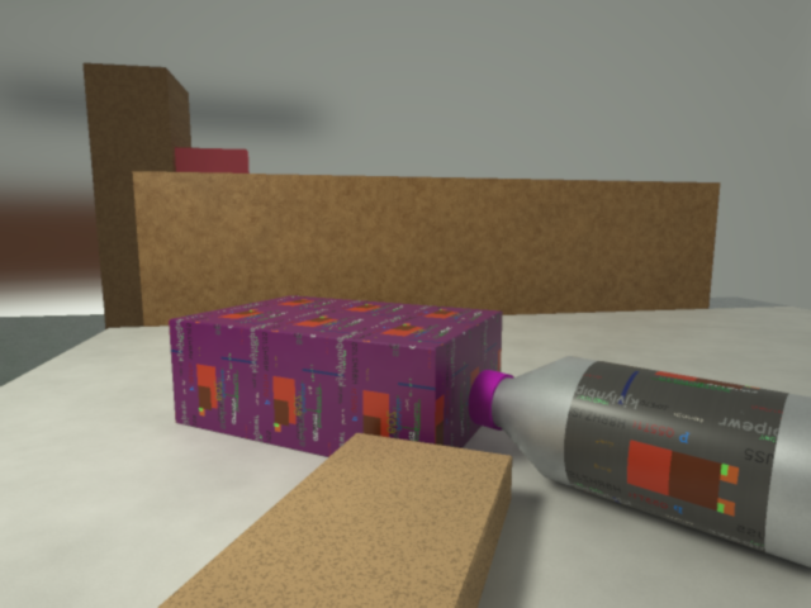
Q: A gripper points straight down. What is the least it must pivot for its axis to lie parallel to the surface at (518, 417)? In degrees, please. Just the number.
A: 7
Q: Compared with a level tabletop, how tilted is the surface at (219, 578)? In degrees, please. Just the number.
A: 0
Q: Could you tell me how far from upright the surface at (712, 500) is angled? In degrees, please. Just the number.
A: 11
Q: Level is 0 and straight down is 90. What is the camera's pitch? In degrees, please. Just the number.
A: 9
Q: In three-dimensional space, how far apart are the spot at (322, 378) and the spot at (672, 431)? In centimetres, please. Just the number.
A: 16.2
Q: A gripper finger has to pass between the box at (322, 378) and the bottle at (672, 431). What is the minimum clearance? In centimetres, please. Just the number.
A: 0.6
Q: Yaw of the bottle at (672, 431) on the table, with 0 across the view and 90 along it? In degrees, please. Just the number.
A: 41
